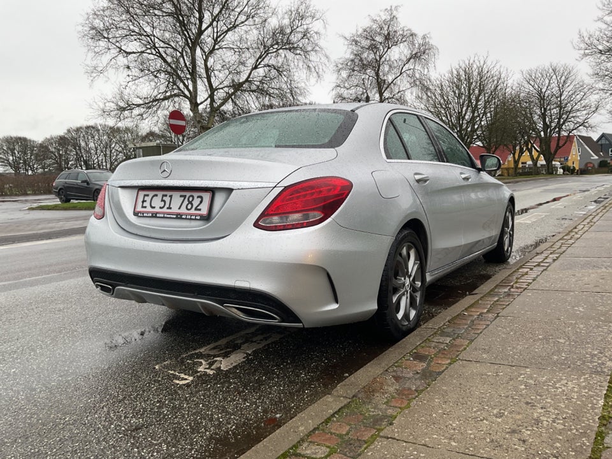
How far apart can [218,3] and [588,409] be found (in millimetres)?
28445

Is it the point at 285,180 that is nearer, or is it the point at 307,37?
the point at 285,180

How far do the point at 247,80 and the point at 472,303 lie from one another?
2527 centimetres

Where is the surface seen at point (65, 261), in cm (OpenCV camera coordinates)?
(-338, 44, 751)

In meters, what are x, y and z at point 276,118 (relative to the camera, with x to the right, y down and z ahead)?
(-0.21, -0.80, 3.88)

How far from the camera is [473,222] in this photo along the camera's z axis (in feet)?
15.7

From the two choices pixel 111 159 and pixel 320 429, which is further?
pixel 111 159

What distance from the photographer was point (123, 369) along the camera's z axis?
3188mm

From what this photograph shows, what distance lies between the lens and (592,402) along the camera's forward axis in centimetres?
245

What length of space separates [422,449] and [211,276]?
52.6 inches

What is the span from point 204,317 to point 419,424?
7.68 feet

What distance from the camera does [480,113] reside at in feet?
145

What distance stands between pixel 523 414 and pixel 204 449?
4.64 ft

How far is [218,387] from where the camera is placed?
9.52 feet

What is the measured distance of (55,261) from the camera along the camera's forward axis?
24.8 feet

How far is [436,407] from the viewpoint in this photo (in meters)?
2.47

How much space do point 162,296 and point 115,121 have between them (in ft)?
82.0

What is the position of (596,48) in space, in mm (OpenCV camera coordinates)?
(15978, -9944, 29375)

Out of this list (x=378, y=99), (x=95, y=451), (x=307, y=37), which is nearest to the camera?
(x=95, y=451)

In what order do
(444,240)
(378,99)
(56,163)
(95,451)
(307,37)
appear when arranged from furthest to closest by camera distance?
(56,163)
(378,99)
(307,37)
(444,240)
(95,451)

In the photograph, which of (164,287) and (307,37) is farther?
(307,37)

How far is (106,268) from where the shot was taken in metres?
3.23

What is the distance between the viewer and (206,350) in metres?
3.47
